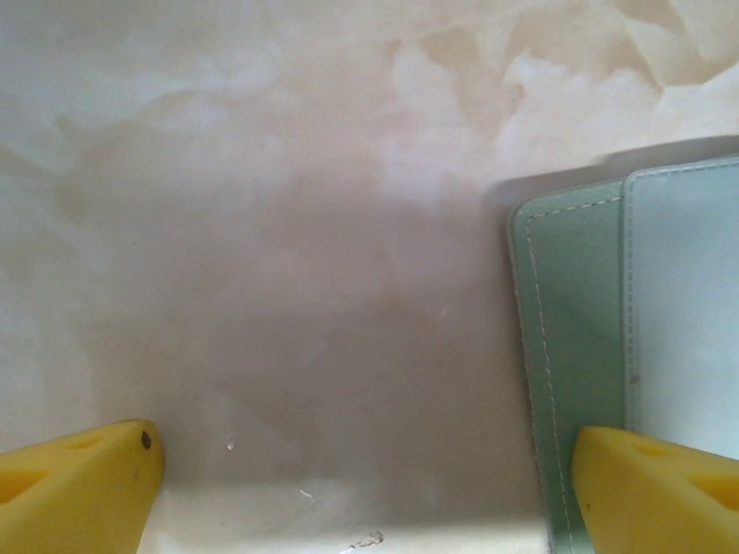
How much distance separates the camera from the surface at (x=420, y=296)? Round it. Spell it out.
Four inches.
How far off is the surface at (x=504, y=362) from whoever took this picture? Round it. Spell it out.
Four inches.
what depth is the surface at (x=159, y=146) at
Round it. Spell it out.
Three inches.
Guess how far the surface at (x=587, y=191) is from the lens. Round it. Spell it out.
Three inches.
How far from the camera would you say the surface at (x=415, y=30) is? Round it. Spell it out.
Three inches.
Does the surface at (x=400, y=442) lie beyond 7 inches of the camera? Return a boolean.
False
